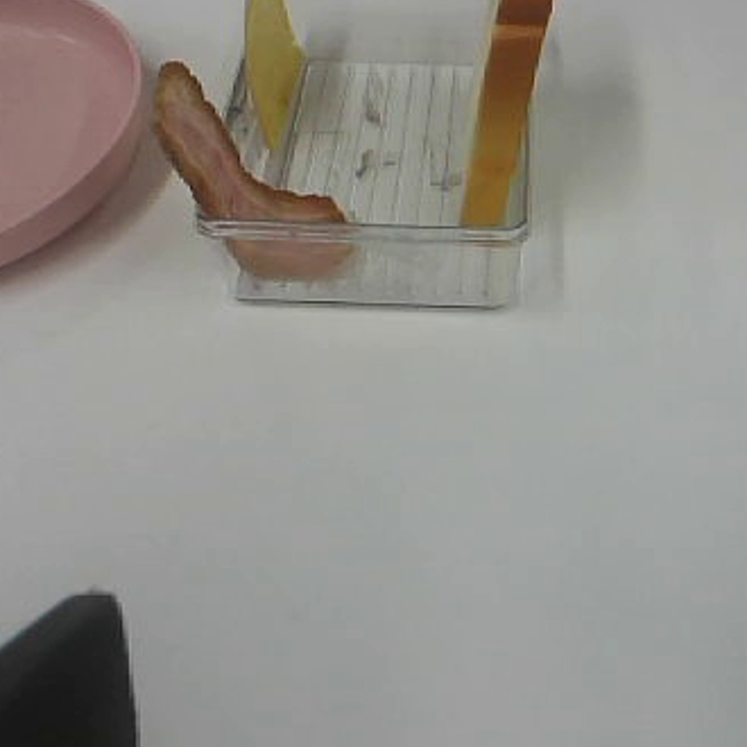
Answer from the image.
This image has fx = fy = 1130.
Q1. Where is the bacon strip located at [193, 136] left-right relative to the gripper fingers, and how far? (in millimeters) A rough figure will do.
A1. Close to 100 mm left.

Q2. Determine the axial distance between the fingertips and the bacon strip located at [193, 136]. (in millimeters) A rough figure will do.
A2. 338 mm ahead.

